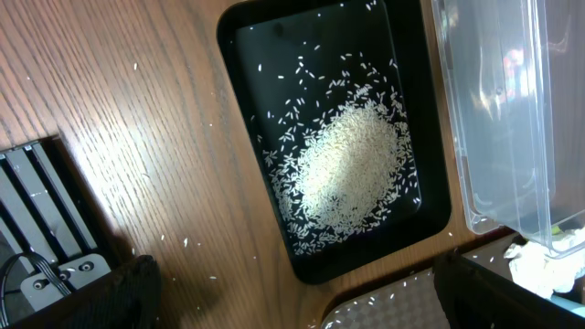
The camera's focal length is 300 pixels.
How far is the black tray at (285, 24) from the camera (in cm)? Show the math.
Physical size ≈ 18.9 cm
Opposite edges: (255, 151), (434, 92)
Size in the image = √((434 - 255)² + (151 - 92)²) = 188 px
Depth = focal length · physical size / size in the image = 300 · 18.9 / 188 = 30.2 cm
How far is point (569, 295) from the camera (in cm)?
45.5
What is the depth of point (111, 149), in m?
0.272
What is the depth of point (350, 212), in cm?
34.0
